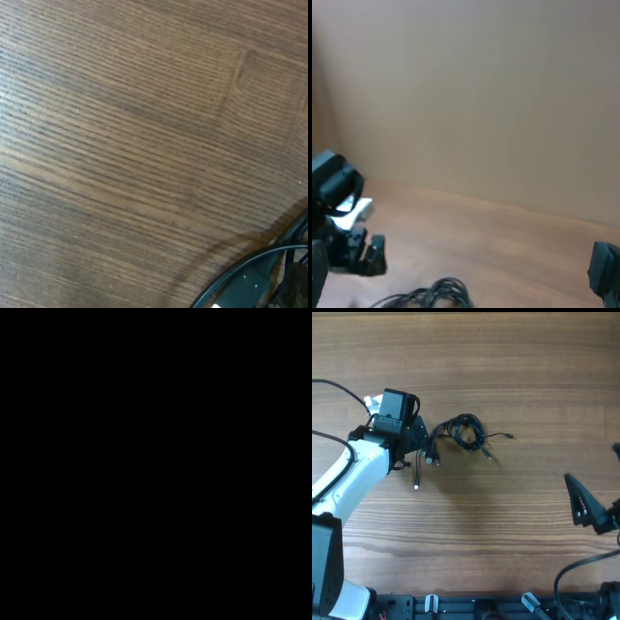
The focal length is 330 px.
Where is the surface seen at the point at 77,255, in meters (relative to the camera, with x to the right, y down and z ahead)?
(-0.036, 0.048, 0.149)

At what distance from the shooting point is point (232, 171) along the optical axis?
0.527 feet

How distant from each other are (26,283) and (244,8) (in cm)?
17.0

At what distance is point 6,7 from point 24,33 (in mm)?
15

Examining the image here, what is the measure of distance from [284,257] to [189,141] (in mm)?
72

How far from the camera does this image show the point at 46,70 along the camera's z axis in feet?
0.501

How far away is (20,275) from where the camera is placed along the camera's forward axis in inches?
5.74

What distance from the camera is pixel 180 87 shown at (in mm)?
160

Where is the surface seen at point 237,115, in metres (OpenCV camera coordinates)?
(0.040, -0.019, 0.162)

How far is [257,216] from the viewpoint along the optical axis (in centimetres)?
16.1

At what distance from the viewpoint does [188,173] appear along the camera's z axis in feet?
0.518

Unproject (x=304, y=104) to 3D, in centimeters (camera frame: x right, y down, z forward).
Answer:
(7.4, -2.4, 16.7)

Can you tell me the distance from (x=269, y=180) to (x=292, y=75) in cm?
5.4

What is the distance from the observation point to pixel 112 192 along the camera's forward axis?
0.153 meters

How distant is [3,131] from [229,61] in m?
0.114

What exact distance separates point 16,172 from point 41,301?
0.202 ft

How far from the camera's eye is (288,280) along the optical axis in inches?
3.75

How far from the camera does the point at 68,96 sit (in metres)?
0.153
